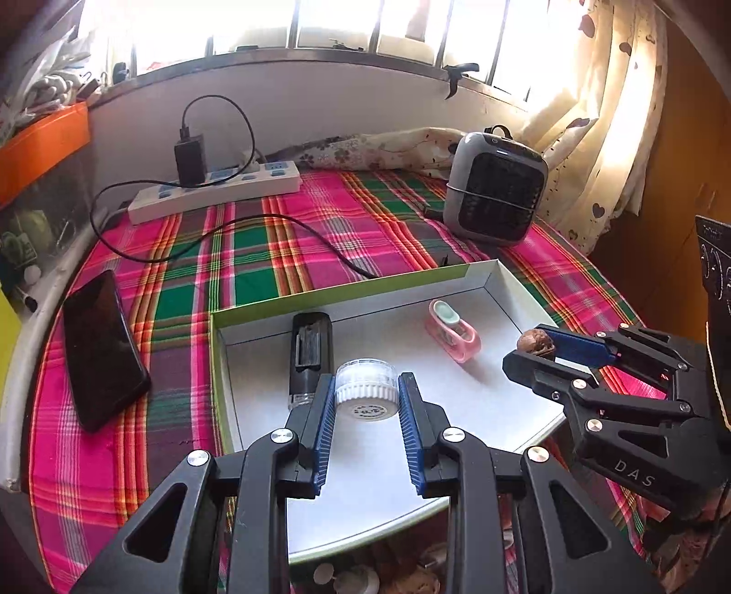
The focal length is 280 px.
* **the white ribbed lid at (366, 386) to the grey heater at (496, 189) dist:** 27.5 centimetres.
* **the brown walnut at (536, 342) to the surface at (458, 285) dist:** 11.0 centimetres.
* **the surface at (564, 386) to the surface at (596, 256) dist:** 102.7 centimetres.
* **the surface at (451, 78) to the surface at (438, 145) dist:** 17.2 centimetres.
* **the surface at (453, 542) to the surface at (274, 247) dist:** 27.5 centimetres.
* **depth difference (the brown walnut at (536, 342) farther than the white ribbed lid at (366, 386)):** 3.1 centimetres.
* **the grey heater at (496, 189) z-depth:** 27.1 centimetres.
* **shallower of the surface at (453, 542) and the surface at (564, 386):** The surface at (453, 542).
